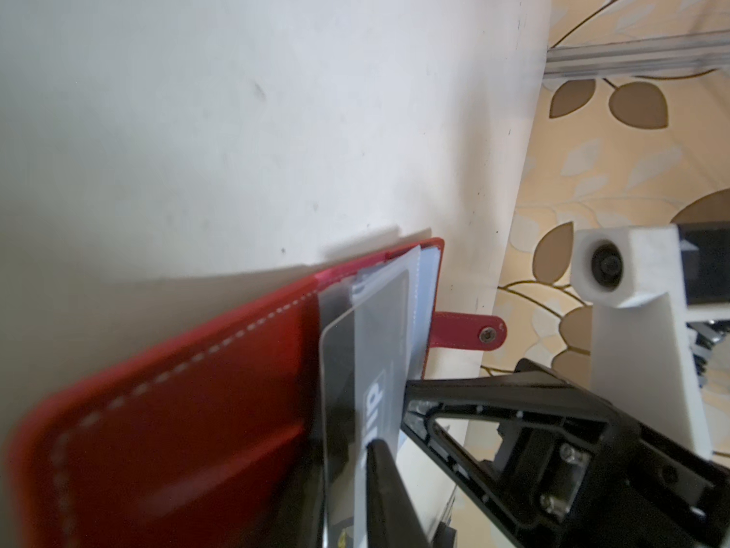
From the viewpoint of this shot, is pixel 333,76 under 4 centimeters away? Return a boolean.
False

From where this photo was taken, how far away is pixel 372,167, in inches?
It's 3.7 inches away.

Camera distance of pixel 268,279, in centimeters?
About 6.8 centimeters from the camera.

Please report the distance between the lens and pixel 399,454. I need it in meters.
Looks like 0.194 meters.

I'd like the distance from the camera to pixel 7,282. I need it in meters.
I'd say 0.033 meters.

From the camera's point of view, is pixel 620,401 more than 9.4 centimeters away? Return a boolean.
True

